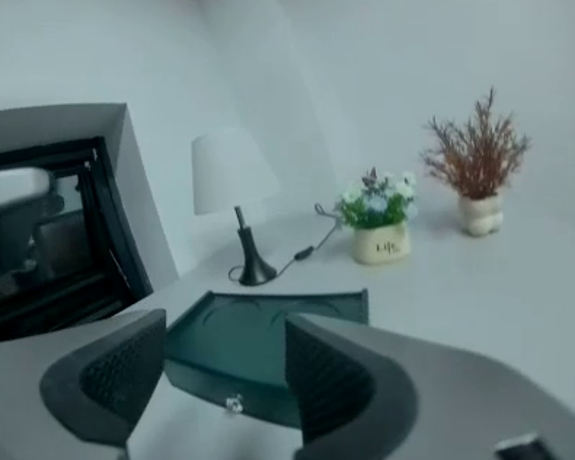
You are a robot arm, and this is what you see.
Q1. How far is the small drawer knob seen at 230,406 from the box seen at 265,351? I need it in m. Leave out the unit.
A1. 0.066

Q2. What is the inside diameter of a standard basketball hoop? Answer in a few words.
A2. 18 inches (about 46 cm)

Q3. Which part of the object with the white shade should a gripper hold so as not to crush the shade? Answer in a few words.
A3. Its dark stem

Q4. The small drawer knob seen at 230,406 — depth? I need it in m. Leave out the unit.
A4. 0.184

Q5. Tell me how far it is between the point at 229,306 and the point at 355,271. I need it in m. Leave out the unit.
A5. 0.276

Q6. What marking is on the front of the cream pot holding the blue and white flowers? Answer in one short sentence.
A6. It has the word "Life" written on it in dark letters.

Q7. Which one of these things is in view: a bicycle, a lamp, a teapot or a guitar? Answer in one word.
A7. Lamp

